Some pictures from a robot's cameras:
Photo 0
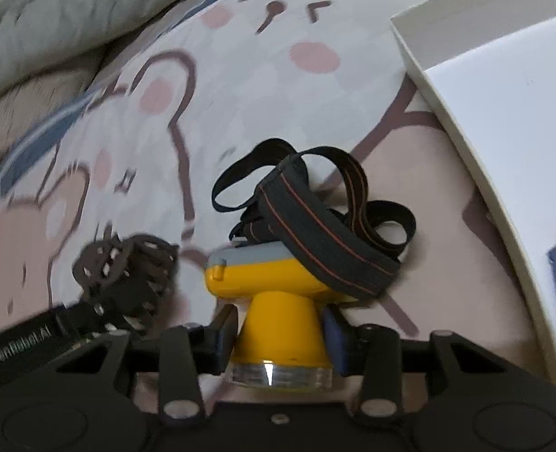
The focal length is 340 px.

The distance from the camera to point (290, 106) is 0.231 m.
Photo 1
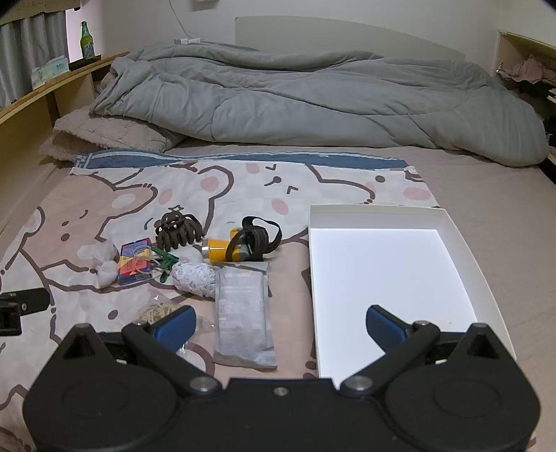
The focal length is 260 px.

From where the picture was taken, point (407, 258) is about 0.404 m away.
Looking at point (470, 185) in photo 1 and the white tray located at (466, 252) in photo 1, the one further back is point (470, 185) in photo 1.
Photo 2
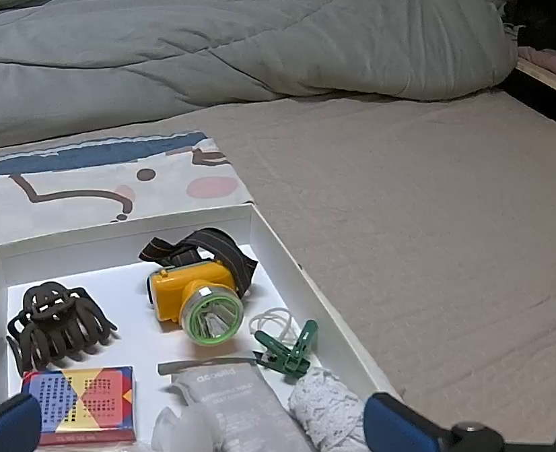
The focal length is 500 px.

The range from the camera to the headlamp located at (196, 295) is 0.369 m.
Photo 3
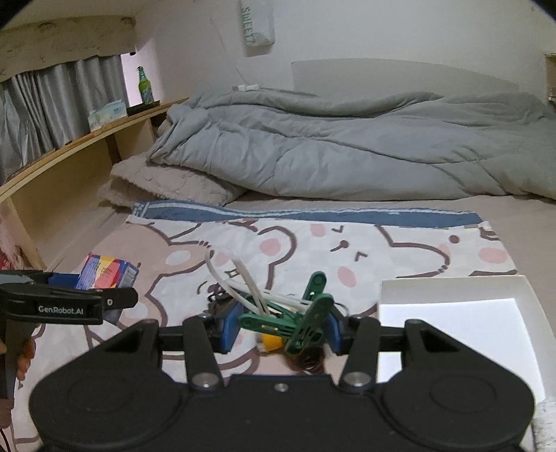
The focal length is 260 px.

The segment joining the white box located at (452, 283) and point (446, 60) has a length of 1.059 m.
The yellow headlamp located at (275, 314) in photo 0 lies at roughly 0.114 m from the camera.
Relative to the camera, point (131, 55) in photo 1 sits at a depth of 0.747 m.
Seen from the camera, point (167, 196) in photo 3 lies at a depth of 0.676 m.
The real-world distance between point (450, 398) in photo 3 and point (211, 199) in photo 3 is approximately 0.727 m.
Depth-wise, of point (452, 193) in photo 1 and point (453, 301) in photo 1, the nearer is point (453, 301) in photo 1.
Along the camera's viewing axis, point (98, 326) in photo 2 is 0.386 m out.
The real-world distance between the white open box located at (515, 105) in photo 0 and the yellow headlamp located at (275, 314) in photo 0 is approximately 0.172 m.
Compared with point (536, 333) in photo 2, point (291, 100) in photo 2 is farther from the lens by 0.451 m.
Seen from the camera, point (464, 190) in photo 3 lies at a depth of 0.594 m.
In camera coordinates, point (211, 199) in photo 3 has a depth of 0.710 m.
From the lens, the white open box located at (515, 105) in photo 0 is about 0.149 m away.
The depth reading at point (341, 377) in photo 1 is 0.267 m.
